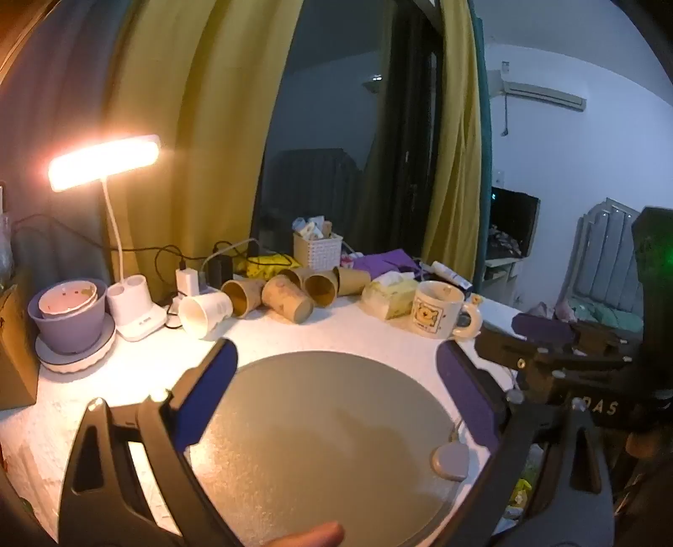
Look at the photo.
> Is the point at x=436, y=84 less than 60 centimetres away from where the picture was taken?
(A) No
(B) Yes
A
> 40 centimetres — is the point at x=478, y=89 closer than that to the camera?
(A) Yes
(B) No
B
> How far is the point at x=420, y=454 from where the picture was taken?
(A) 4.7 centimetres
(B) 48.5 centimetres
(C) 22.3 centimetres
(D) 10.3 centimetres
C
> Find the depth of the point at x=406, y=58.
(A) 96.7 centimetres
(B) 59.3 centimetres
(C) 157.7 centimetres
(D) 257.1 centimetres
A
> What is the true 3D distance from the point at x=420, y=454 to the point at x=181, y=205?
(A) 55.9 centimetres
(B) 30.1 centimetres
A
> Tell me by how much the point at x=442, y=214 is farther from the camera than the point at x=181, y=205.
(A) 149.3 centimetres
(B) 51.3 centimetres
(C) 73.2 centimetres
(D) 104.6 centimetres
C
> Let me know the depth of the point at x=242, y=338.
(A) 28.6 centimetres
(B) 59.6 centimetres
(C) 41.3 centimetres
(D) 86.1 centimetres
C
